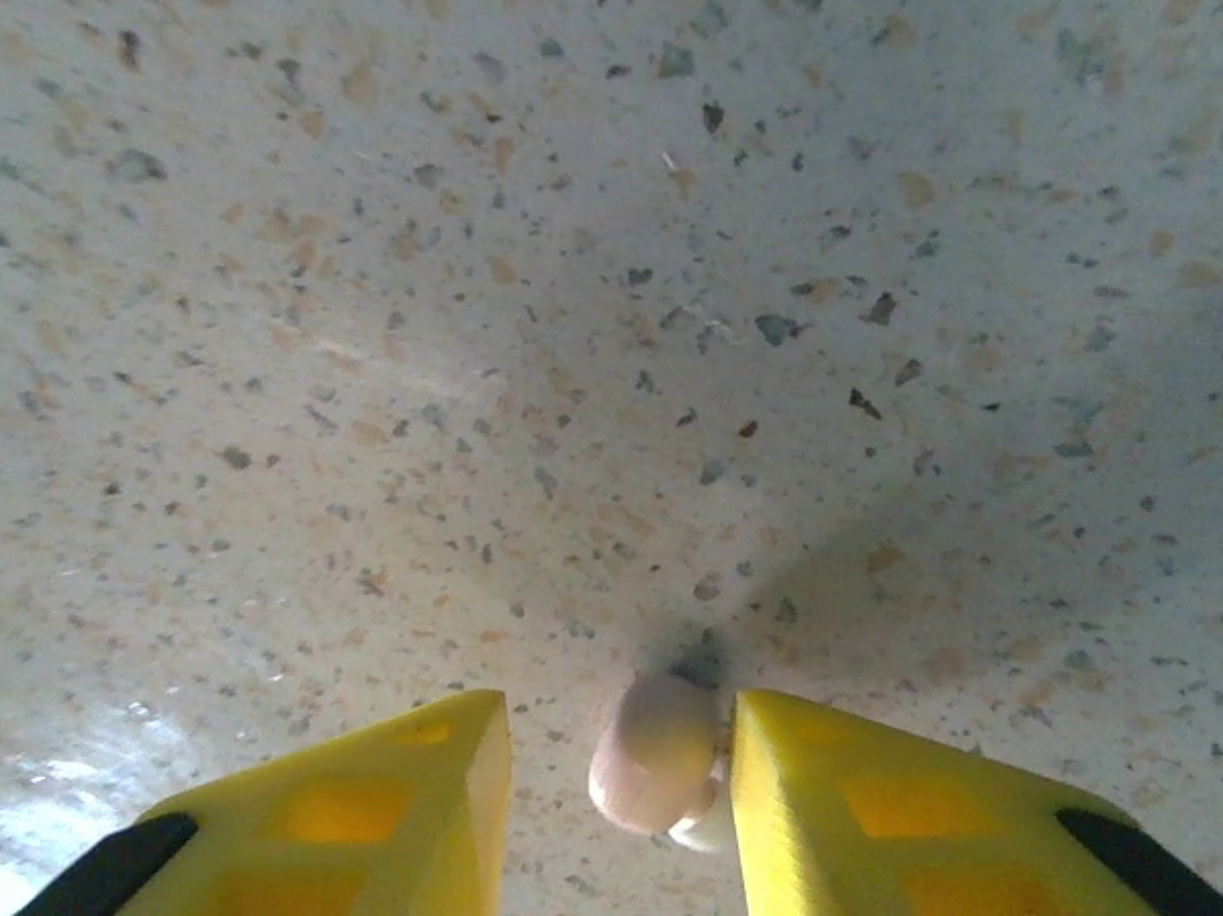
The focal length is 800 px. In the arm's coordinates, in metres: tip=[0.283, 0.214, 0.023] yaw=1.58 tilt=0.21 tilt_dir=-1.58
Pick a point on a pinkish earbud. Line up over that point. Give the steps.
Pinkish earbud: pixel (655, 755)
Going straight down, the gripper lands at: (631, 680)
Offset right in the image: about 0.004 m
Offset up in the image: about -0.006 m
Image right, in the arm's axes = (cos(yaw), sin(yaw)) = (cos(1.58), sin(1.58)) = (-0.009, 1.000)
Image up, in the arm's axes = (-sin(yaw), cos(yaw)) = (-1.000, -0.009)
Move = offset right * image right + offset up * image up = 0.004 * (-0.009, 1.000) + (-0.006) * (-1.000, -0.009) = (0.006, 0.004) m
New position = tip + move = (0.283, 0.214) + (0.006, 0.004) = (0.289, 0.218) m
Length of the move = sqrt(0.006^2 + 0.004^2) = 0.007 m
Already lined up (within 0.02 m)? 0.007 < 0.02, so yes
